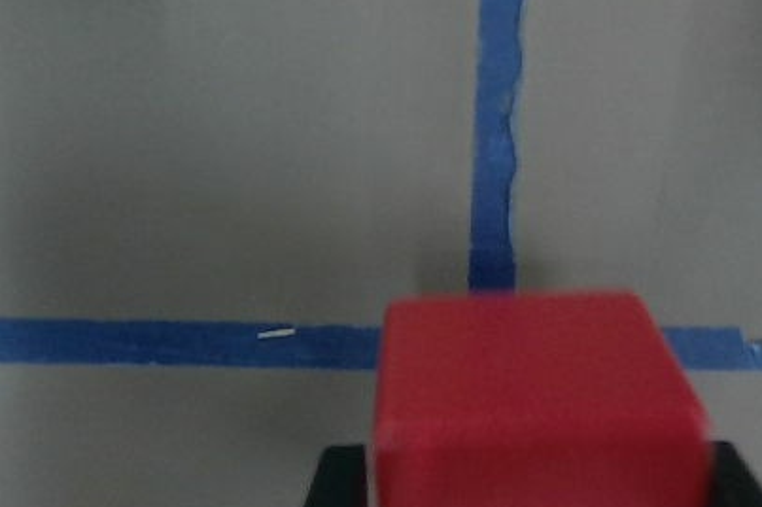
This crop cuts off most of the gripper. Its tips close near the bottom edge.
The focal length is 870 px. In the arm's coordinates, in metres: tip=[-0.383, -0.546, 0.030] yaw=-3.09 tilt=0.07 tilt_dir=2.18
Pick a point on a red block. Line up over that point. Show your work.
Red block: at (541, 441)
Where the gripper would land: (524, 489)
Error right in the picture: about -0.002 m
Error up in the picture: about 0.024 m
Picture right, in the arm's axes = (cos(yaw), sin(yaw)) = (cos(-3.09), sin(-3.09)) = (-0.999, -0.052)
Picture up, in the arm's axes = (-sin(yaw), cos(yaw)) = (0.052, -0.999)
Move = error right * picture right + error up * picture up = -0.002 * (-0.999, -0.052) + 0.024 * (0.052, -0.999) = (0.003, -0.024) m
New position = tip + move = (-0.383, -0.546) + (0.003, -0.024) = (-0.380, -0.570) m
Length of the move = sqrt(0.003^2 + (-0.024)^2) = 0.024 m
Lined up already (within 0.02 m)? 0.024 >= 0.02, so no
